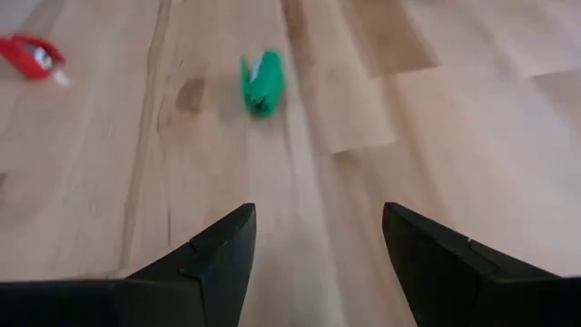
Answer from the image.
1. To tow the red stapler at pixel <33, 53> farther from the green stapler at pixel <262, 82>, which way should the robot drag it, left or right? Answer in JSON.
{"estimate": "left"}
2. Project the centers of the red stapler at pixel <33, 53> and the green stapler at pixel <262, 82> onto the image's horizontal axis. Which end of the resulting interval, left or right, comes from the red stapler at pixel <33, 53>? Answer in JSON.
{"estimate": "left"}
